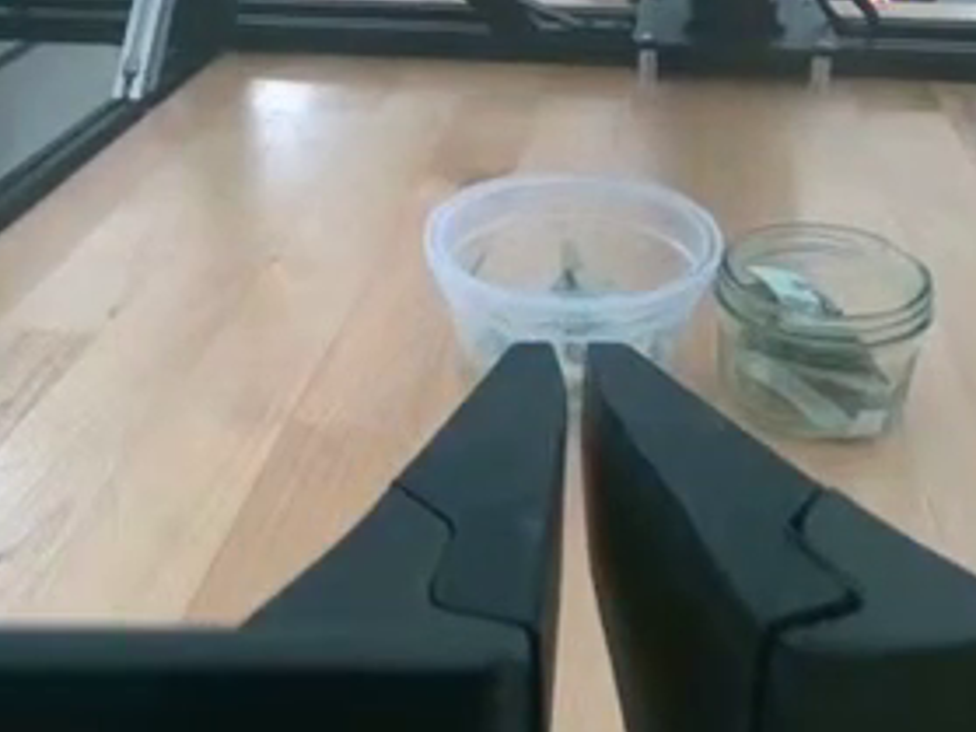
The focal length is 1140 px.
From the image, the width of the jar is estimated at 0.064 meters.
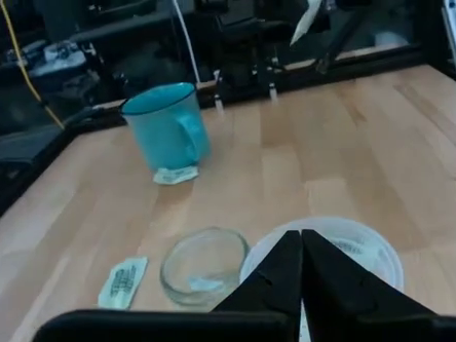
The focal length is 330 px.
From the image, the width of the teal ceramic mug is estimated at 0.095 meters.
